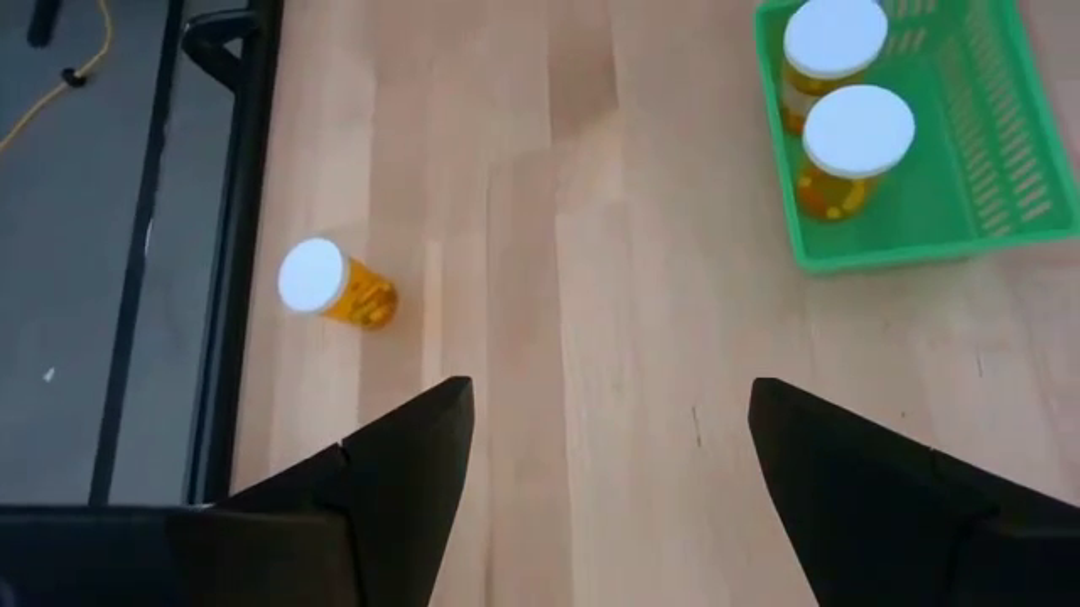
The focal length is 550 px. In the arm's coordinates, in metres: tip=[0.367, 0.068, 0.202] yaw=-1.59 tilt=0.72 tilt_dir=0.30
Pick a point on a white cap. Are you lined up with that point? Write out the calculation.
White cap: at (861, 120)
Spot straight below the gripper: (663, 460)
Offset right in the image ≈ 0.106 m
Offset up in the image ≈ 0.147 m
Image right, in the arm's axes = (cos(yaw), sin(yaw)) = (cos(-1.59), sin(-1.59)) = (-0.019, -1.000)
Image up, in the arm's axes = (-sin(yaw), cos(yaw)) = (1.000, -0.019)
Move = offset right × image right + offset up × image up = 0.106 × (-0.019, -1.000) + 0.147 × (1.000, -0.019) = (0.145, -0.109) m
New position = tip + move = (0.367, 0.068) + (0.145, -0.109) = (0.512, -0.041) m
Length of the move = √(0.145² + (-0.109)²) = 0.181 m
Lined up (within 0.02 m)? 0.181 ≥ 0.02, so no
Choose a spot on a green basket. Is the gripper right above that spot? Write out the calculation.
Green basket: at (976, 196)
Spot straight below the gripper: (663, 460)
Offset right in the image ≈ 0.173 m
Offset up in the image ≈ 0.132 m
Image right, in the arm's axes = (cos(yaw), sin(yaw)) = (cos(-1.59), sin(-1.59)) = (-0.019, -1.000)
Image up, in the arm's axes = (-sin(yaw), cos(yaw)) = (1.000, -0.019)
Move = offset right × image right + offset up × image up = 0.173 × (-0.019, -1.000) + 0.132 × (1.000, -0.019) = (0.129, -0.176) m
New position = tip + move = (0.367, 0.068) + (0.129, -0.176) = (0.496, -0.108) m
Length of the move = √(0.129² + (-0.176)²) = 0.218 m
Lined up (within 0.02 m)? 0.218 ≥ 0.02, so no
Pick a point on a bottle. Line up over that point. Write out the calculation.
Bottle: at (328, 285)
Spot straight below the gripper: (663, 460)
Offset right in the image ≈ -0.179 m
Offset up in the image ≈ 0.096 m
Image right, in the arm's axes = (cos(yaw), sin(yaw)) = (cos(-1.59), sin(-1.59)) = (-0.019, -1.000)
Image up, in the arm's axes = (-sin(yaw), cos(yaw)) = (1.000, -0.019)
Move = offset right × image right + offset up × image up = -0.179 × (-0.019, -1.000) + 0.096 × (1.000, -0.019) = (0.099, 0.177) m
New position = tip + move = (0.367, 0.068) + (0.099, 0.177) = (0.466, 0.245) m
Length of the move = √(0.099² + 0.177²) = 0.203 m
Lined up to begin with (within 0.02 m)? 0.203 ≥ 0.02, so no
